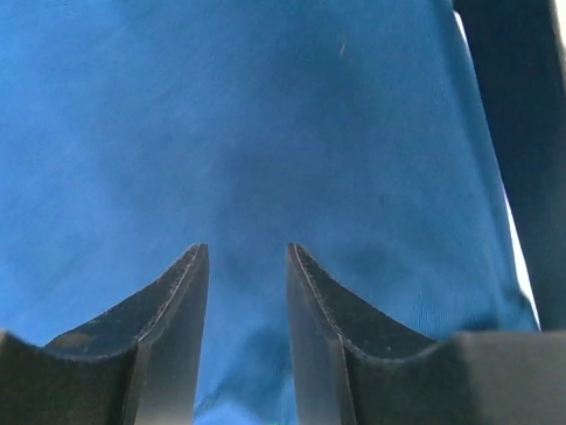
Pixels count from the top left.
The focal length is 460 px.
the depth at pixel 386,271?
Approximately 0.180 m

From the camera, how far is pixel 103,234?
Approximately 0.168 m

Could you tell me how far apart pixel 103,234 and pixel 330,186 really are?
Approximately 0.086 m

